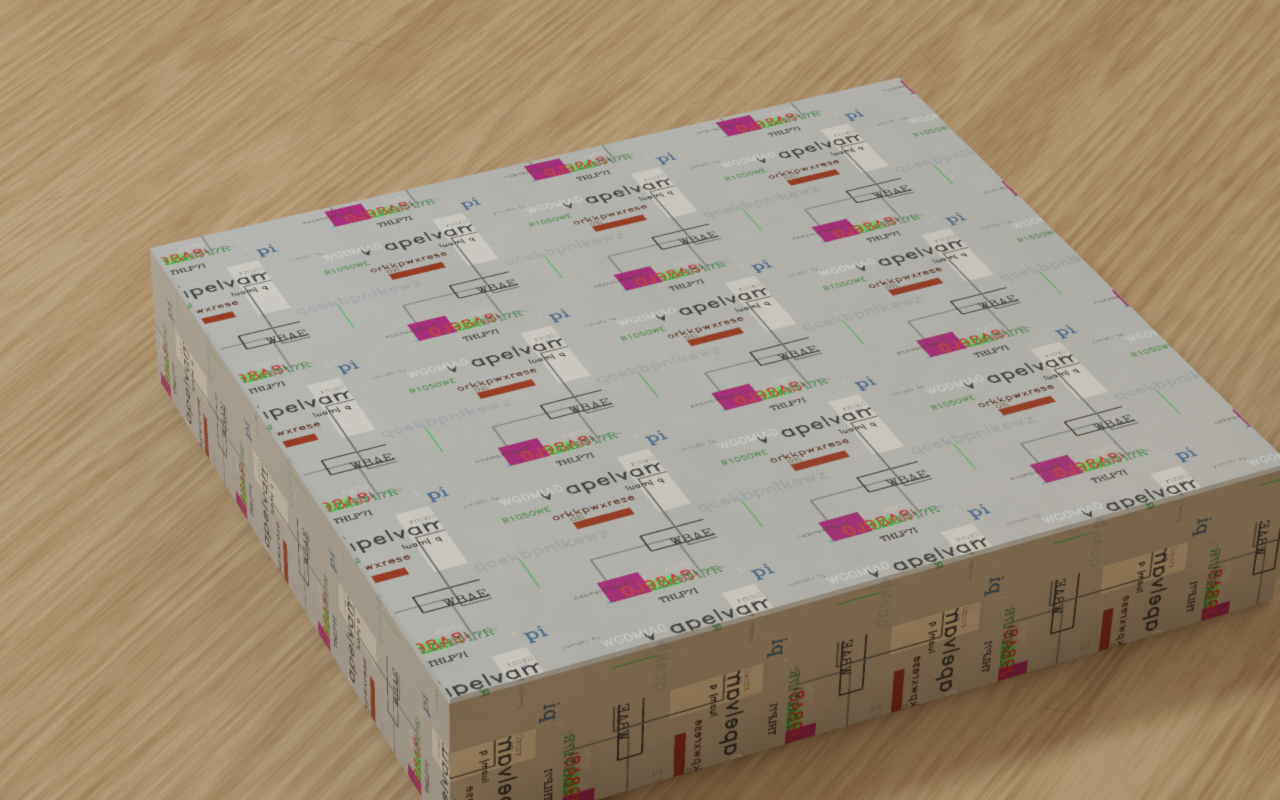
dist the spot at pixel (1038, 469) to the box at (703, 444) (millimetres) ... 80
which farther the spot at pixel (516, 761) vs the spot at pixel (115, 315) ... spot at pixel (115, 315)
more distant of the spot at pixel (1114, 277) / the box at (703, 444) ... spot at pixel (1114, 277)
